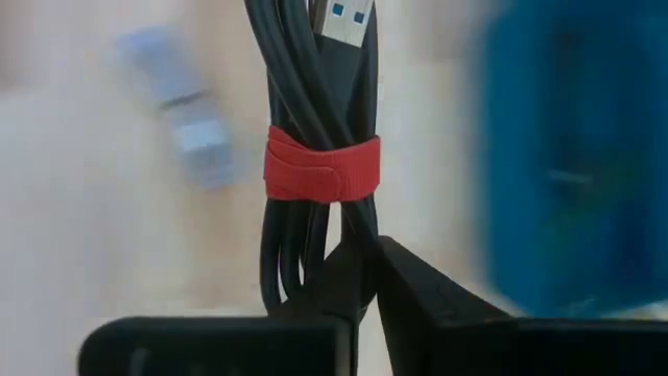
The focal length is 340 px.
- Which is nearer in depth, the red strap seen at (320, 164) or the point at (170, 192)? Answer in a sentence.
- Of the red strap seen at (320, 164) and the point at (170, 192), the shallower in depth is the red strap seen at (320, 164).
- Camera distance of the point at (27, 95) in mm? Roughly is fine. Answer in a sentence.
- The point at (27, 95) lies at roughly 200 mm from the camera.
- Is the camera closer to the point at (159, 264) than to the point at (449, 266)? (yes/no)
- yes
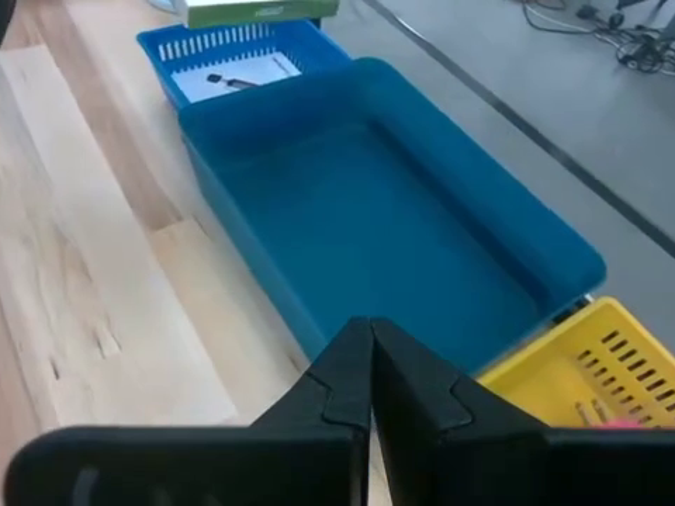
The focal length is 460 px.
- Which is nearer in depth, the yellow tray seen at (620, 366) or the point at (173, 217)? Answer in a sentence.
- Of the yellow tray seen at (620, 366) and the point at (173, 217), the shallower in depth is the yellow tray seen at (620, 366).
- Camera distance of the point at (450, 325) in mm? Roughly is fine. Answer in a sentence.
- The point at (450, 325) lies at roughly 324 mm from the camera.
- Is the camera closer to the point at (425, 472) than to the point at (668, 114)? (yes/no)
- yes
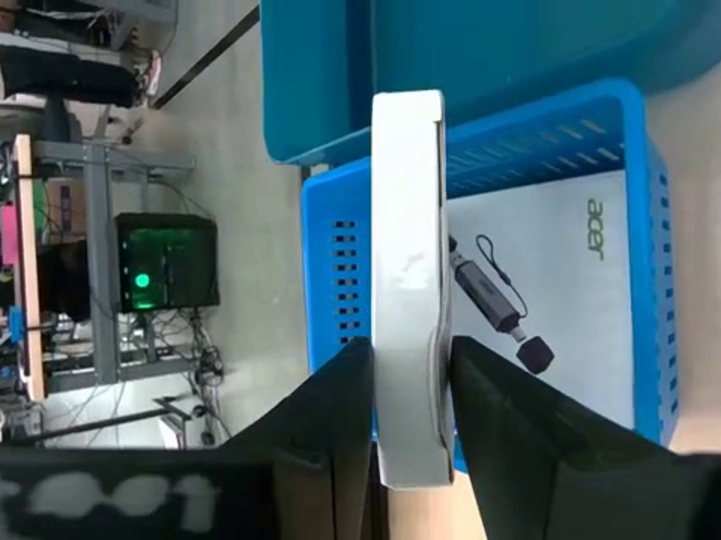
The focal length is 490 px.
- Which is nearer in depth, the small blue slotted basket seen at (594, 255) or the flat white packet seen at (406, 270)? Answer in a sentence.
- Of the small blue slotted basket seen at (594, 255) and the flat white packet seen at (406, 270), the shallower in depth is the flat white packet.
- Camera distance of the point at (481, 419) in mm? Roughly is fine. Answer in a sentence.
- The point at (481, 419) lies at roughly 83 mm from the camera.
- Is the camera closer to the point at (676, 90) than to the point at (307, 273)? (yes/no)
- yes
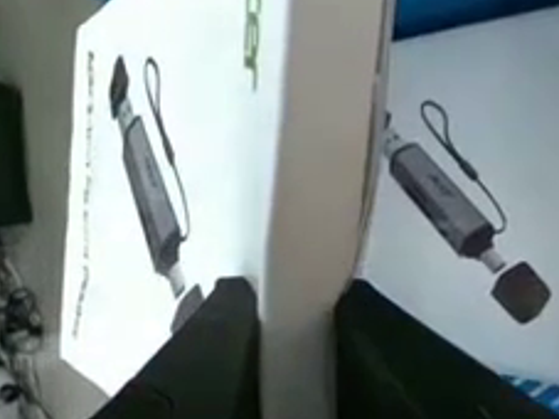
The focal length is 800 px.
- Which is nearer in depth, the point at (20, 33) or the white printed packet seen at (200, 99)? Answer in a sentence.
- Of the point at (20, 33) and the white printed packet seen at (200, 99), the shallower in depth is the white printed packet seen at (200, 99).
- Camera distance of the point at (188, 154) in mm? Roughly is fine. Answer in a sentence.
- The point at (188, 154) lies at roughly 128 mm from the camera.
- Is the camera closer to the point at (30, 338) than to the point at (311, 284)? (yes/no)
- no
